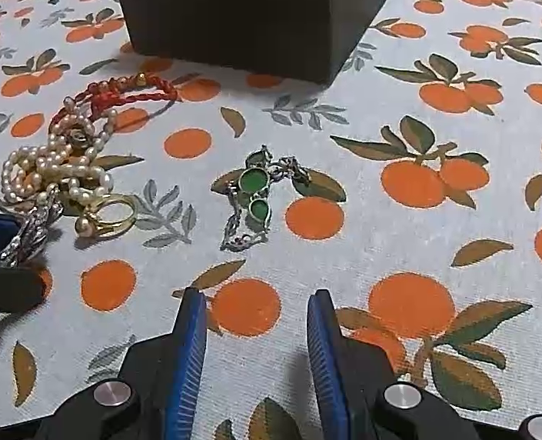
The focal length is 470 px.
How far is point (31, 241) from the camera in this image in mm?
168

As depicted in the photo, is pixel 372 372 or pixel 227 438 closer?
pixel 372 372

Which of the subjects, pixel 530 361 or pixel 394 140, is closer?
pixel 530 361

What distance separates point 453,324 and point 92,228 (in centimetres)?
13.2

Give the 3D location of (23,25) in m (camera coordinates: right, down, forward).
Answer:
(-0.208, -0.161, 0.335)

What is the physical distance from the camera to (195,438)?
0.399 feet

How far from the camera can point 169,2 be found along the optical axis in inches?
9.02

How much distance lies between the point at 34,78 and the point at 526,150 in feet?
0.926

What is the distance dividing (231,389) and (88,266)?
0.072 metres

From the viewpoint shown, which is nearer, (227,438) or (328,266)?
(227,438)

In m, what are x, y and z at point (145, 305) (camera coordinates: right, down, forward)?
(-0.041, 0.029, 0.152)

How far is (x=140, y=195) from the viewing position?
18.7 centimetres

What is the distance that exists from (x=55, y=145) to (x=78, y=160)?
18mm

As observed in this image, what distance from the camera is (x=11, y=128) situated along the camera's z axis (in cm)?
22.9

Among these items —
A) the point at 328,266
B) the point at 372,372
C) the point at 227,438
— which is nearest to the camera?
the point at 372,372

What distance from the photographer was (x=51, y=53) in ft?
0.940

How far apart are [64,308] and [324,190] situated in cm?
10.5

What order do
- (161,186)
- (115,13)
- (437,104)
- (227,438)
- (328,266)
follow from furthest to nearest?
(115,13)
(437,104)
(161,186)
(328,266)
(227,438)

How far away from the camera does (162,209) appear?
0.593 ft

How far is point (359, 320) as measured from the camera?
0.143 meters

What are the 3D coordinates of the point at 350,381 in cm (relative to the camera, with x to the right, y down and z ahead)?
(1.6, 3.2, 8.8)

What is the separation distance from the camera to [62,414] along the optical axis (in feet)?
0.225

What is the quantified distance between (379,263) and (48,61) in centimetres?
25.0
